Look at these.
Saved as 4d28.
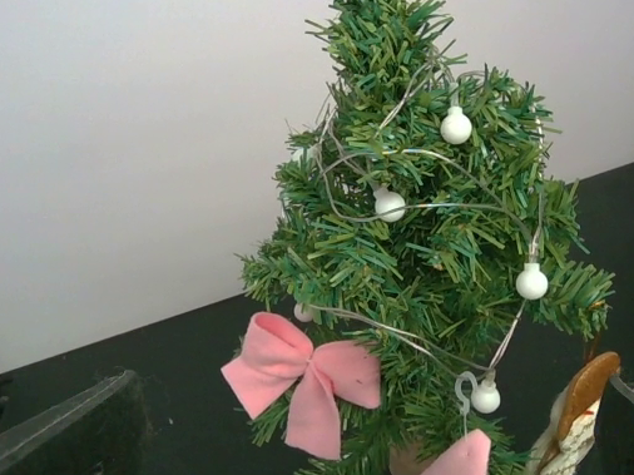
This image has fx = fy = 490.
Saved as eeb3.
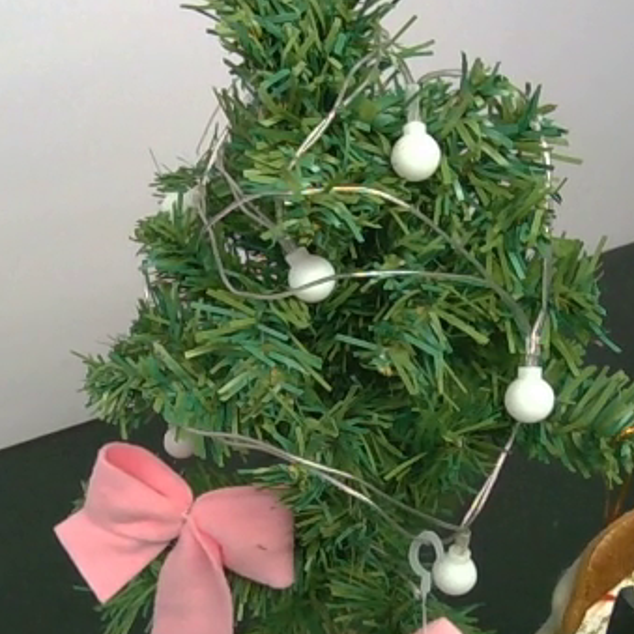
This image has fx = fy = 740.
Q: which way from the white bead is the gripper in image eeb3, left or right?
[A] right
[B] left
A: B
